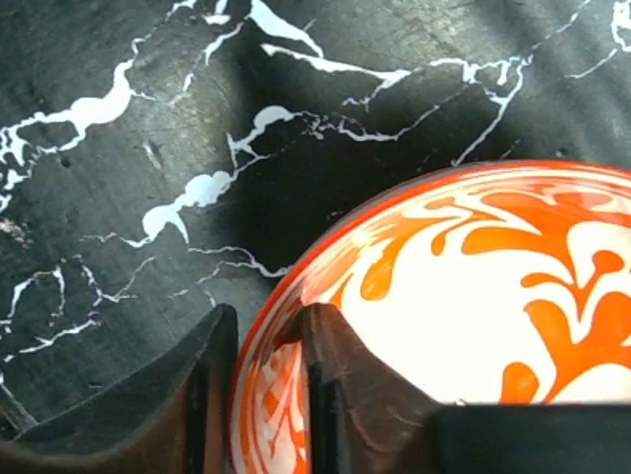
Need the closer of the spot at pixel (108,322) and the spot at pixel (69,90) to the camera.
a. the spot at pixel (69,90)
b. the spot at pixel (108,322)
-> a.
distance camera the orange bowl at (559,285)
a. 33 centimeters
b. 68 centimeters
c. 16 centimeters
-> c.
Which is at less depth: the spot at pixel (295,396) or the spot at pixel (124,349)?
a. the spot at pixel (295,396)
b. the spot at pixel (124,349)
-> a.
Is it the spot at pixel (242,393) or the spot at pixel (410,130) that's farther from the camera?
a. the spot at pixel (410,130)
b. the spot at pixel (242,393)
-> a.
